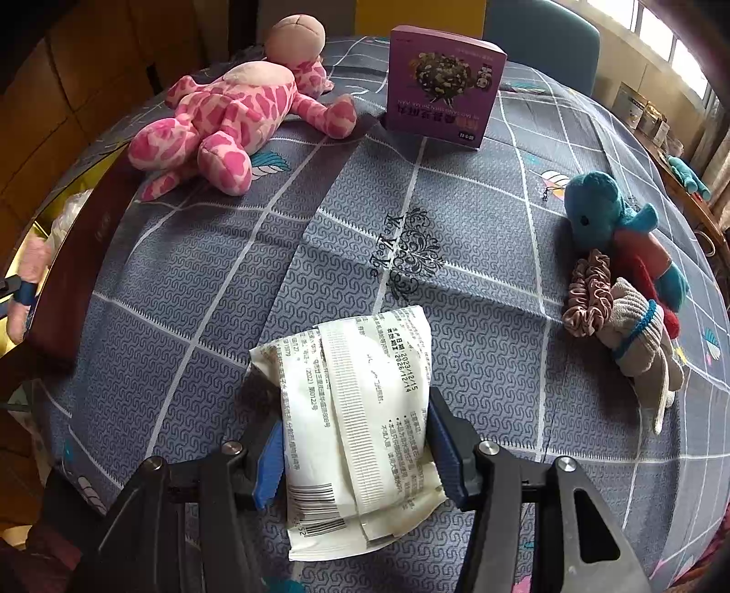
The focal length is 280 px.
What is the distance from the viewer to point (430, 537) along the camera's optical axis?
0.309 ft

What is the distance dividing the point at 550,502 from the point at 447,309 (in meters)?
0.12

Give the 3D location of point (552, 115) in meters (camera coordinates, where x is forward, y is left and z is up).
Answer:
(0.279, -0.313, 0.329)

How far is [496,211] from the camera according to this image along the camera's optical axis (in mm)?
192

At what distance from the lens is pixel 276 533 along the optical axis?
9.6 cm

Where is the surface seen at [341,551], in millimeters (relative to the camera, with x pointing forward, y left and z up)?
(82, 7, -92)

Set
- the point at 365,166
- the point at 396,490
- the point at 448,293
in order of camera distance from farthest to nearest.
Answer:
the point at 365,166
the point at 448,293
the point at 396,490

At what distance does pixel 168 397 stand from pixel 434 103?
31.1cm

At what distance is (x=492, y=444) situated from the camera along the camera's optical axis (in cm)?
7.3

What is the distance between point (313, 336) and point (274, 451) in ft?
0.15

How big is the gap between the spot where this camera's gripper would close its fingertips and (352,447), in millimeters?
37

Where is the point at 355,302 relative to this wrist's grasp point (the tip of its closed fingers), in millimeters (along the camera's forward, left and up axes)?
(15, 3, 45)

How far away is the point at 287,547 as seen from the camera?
3.68 inches

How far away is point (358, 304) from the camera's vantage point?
0.474 feet

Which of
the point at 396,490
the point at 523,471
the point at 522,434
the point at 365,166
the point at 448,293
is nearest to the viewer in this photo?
the point at 523,471

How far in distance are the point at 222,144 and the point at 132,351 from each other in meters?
0.15

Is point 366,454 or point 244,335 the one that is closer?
point 366,454

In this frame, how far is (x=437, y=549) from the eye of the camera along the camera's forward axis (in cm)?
9.1

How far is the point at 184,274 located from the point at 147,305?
0.108ft

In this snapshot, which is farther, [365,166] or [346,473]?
[365,166]

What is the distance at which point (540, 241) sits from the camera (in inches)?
7.10

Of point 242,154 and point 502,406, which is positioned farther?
point 242,154

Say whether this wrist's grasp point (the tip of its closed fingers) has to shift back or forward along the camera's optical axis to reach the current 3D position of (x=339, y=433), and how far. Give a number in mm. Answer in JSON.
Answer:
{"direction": "back", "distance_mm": 34}

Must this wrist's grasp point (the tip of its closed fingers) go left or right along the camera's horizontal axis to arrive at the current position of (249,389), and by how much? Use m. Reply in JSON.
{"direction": "left", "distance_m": 0.055}

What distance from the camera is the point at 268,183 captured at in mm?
197

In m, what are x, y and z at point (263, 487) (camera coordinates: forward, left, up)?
(0.064, 0.026, -0.047)

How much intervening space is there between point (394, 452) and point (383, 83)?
0.54 metres
